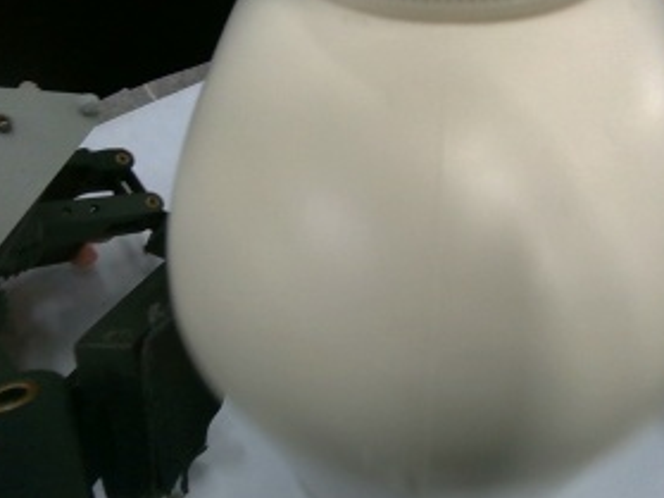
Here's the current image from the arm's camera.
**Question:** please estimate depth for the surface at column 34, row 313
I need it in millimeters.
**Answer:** 259 mm.

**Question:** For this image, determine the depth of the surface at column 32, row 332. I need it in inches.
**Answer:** 9.9 in.

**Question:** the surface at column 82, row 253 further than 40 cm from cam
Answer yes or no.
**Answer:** No.

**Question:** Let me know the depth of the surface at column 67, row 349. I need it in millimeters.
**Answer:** 246 mm.

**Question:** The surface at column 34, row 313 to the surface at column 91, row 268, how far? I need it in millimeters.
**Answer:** 31 mm.

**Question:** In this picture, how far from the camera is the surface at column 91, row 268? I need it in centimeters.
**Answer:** 27.0 cm.

